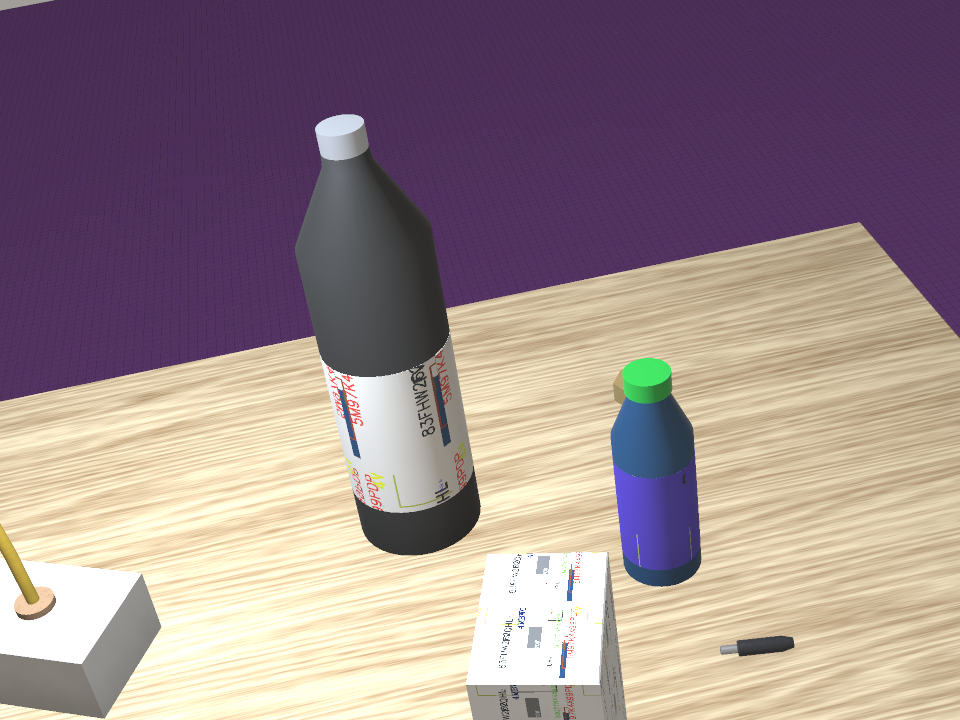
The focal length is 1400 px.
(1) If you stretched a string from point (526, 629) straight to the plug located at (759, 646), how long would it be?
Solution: Point (526, 629) and the plug located at (759, 646) sit about 0.23m from each other.
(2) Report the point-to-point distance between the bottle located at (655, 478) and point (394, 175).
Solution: The distance separating the bottle located at (655, 478) and point (394, 175) is roughly 2.76m.
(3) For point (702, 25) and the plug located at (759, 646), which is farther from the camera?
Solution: Looking at point (702, 25) and the plug located at (759, 646), the one further back is point (702, 25).
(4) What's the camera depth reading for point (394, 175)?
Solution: The depth at point (394, 175) is 3.56m.
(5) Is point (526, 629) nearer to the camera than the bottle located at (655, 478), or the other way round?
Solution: Of point (526, 629) and the bottle located at (655, 478), the one nearer the lens is point (526, 629).
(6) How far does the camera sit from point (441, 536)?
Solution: Measured from the camera, point (441, 536) is 0.98m away.
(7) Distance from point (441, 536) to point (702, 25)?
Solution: Taking depth into account, point (702, 25) and point (441, 536) are 3.37m apart.
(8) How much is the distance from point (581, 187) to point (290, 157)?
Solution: The Euclidean distance from point (581, 187) to point (290, 157) measures 0.84m.
